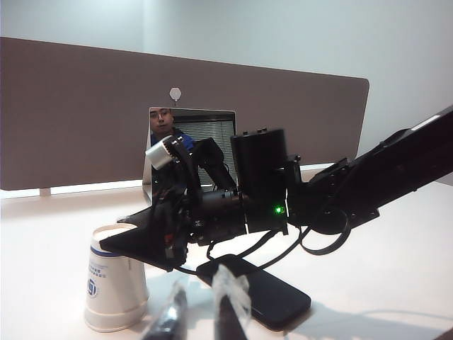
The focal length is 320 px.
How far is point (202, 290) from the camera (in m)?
0.45
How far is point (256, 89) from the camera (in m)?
0.97
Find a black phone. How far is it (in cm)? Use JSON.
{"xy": [279, 304], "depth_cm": 41.2}
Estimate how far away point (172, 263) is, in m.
0.32
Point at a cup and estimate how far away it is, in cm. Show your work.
Location: (117, 292)
Edges: (88, 275), (145, 280)
Apparent span = √((145 − 88)² + (280 − 275)²) = 57 px
Real span ≈ 6.2 cm
Depth = focal length × real span ÷ apparent span = 320 × 6.2 ÷ 57 = 34.8 cm
